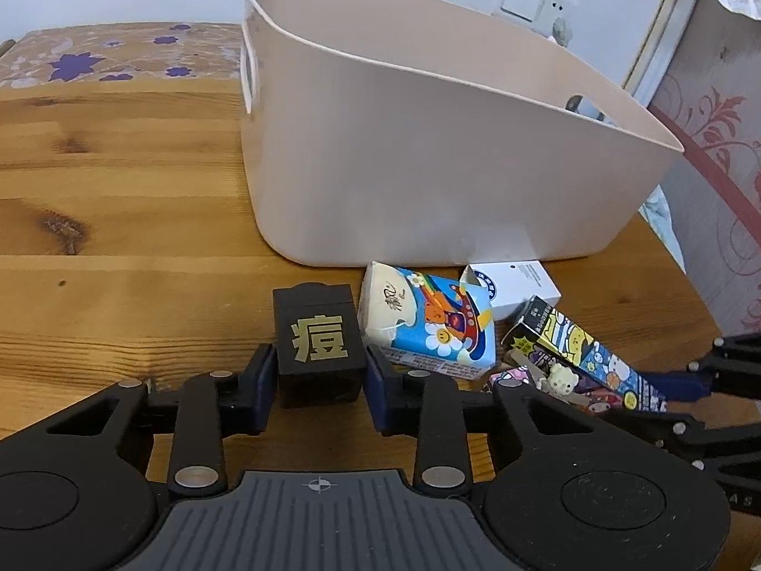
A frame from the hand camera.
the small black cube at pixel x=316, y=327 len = 4.6 cm
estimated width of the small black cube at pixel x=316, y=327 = 2.9 cm
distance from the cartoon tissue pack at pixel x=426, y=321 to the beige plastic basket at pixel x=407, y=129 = 8.4 cm
